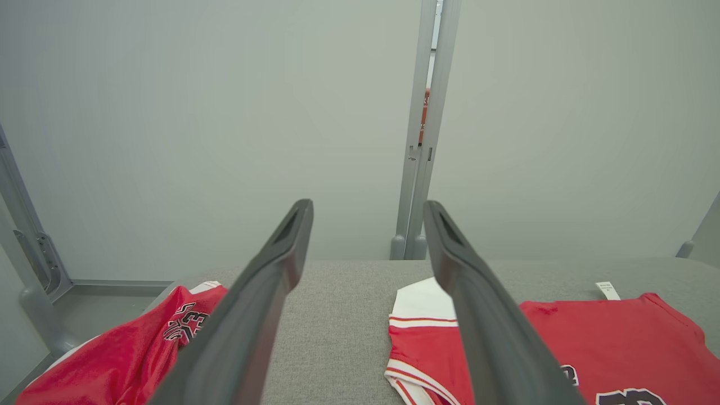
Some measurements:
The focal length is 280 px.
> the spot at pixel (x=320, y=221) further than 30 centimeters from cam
Yep
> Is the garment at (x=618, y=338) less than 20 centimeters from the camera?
Nope
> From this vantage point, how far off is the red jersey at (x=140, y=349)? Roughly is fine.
I'd estimate 25 centimeters.
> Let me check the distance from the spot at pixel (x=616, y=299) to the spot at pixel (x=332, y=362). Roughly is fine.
Roughly 44 centimeters.
